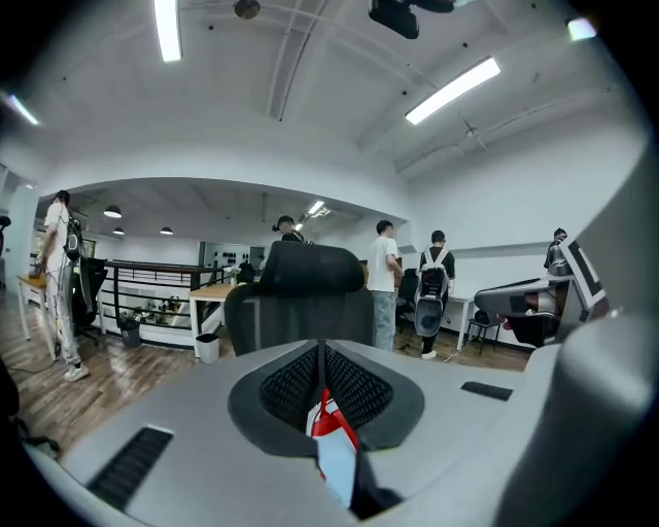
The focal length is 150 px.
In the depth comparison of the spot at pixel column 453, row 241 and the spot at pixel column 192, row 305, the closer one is the spot at pixel column 192, row 305.
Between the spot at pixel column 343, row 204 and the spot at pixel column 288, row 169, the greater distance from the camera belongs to the spot at pixel column 343, row 204.
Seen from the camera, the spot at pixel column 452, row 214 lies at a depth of two hundred twenty centimetres.
